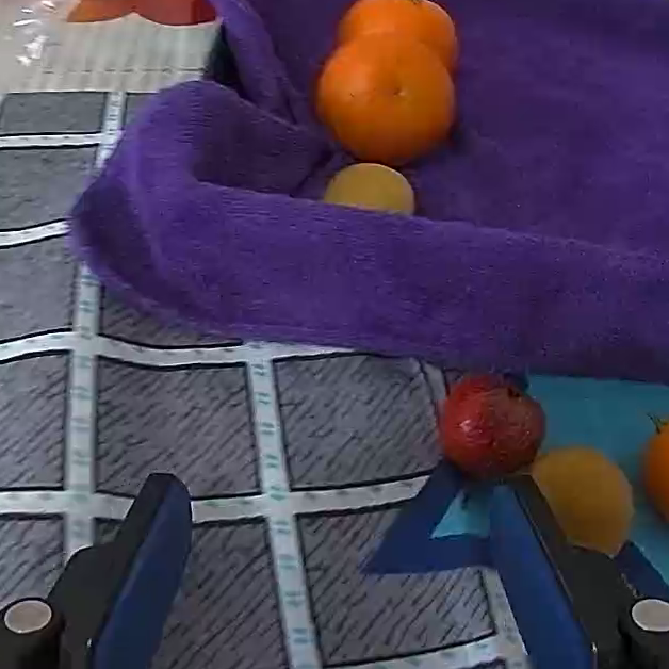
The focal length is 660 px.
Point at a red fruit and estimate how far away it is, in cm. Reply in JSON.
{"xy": [489, 425], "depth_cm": 13.2}
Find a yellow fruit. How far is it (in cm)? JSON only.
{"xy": [587, 498], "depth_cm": 12.3}
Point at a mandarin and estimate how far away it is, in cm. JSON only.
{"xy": [385, 98], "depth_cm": 17.8}
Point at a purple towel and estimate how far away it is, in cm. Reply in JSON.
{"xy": [565, 219], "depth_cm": 19.4}
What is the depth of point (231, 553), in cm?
12.5
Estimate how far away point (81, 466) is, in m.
0.126
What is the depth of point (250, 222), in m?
0.135
